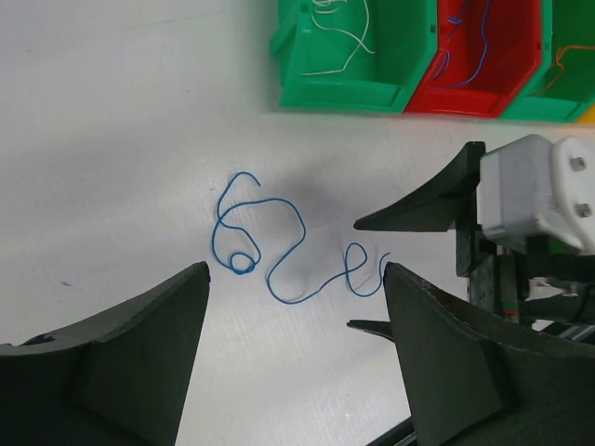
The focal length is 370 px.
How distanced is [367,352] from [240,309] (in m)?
0.145

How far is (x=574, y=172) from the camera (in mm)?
136

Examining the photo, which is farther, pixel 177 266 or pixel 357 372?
pixel 357 372

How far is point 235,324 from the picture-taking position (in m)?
0.327

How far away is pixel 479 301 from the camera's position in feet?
0.684

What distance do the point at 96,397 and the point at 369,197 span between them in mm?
326

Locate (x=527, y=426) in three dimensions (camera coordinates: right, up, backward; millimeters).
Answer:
(38, -33, -60)

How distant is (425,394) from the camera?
10.2cm

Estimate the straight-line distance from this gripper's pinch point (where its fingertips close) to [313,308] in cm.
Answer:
21.3

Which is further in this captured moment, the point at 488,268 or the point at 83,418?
the point at 488,268

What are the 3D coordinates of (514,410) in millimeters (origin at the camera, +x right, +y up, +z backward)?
(36, -31, -61)

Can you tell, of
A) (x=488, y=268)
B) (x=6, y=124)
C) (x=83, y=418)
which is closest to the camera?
(x=83, y=418)

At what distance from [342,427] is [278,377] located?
94 mm

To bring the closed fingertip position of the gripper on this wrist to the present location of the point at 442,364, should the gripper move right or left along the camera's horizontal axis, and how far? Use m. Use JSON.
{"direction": "right", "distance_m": 0.037}

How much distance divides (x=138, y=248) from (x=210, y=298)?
0.241ft

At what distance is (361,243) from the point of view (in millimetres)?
368

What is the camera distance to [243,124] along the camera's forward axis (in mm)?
320

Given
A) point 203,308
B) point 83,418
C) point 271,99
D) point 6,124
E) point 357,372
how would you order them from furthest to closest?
point 357,372 > point 271,99 > point 6,124 > point 203,308 > point 83,418

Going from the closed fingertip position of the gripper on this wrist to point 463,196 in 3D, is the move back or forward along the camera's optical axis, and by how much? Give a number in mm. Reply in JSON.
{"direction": "forward", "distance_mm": 85}

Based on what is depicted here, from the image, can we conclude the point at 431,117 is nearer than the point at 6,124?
No

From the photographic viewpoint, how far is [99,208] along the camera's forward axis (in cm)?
28.4

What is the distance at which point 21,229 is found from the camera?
0.874 ft

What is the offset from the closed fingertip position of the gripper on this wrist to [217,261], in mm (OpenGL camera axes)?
(-71, -11, -169)

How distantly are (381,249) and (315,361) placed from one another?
131 millimetres

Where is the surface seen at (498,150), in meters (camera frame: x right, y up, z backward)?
(0.085, 0.033, -0.154)

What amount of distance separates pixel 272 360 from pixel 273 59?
276 mm

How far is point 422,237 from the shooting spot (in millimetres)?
395
